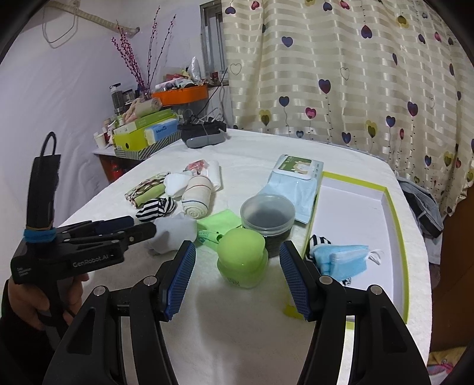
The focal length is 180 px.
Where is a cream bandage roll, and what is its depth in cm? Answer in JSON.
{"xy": [196, 197], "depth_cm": 29.3}
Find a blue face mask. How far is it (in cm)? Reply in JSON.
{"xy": [341, 262], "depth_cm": 15.9}
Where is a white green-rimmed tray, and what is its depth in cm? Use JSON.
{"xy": [354, 211], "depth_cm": 28.1}
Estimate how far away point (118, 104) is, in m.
0.913
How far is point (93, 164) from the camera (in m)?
0.936
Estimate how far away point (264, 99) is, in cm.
68.1
